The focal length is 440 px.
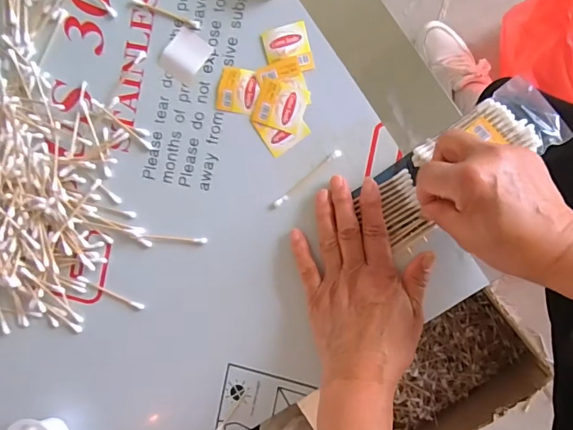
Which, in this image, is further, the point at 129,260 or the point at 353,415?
the point at 129,260

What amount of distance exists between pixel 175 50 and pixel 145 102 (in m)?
0.06

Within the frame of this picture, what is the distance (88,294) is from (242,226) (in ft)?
0.55

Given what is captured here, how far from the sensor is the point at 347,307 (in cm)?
33.9

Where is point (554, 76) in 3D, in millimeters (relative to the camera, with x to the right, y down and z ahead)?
(351, -181, 541)

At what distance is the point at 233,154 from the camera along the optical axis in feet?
1.33

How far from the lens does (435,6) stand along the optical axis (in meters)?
0.80

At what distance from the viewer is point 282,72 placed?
1.284 feet

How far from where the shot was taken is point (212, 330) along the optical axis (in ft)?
1.33

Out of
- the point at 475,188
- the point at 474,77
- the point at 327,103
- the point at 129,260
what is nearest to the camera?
the point at 475,188

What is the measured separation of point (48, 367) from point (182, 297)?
0.514ft

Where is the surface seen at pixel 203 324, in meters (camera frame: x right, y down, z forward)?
(-0.074, 0.101, 0.409)

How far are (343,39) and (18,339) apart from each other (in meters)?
0.42

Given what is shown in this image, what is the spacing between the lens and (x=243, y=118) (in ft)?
1.32

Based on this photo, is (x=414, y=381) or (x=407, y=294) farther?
(x=414, y=381)

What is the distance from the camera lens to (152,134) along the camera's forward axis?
0.43m

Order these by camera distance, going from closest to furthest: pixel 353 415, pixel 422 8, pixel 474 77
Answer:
pixel 353 415
pixel 474 77
pixel 422 8

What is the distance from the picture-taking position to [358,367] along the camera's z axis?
12.43 inches

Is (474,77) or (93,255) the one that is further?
(474,77)

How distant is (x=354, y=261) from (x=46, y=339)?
31.7 cm

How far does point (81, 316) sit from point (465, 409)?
2.053 feet

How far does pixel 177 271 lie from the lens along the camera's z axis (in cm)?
41.3

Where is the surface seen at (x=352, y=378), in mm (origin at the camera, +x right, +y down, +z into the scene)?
(49, 120, 313)
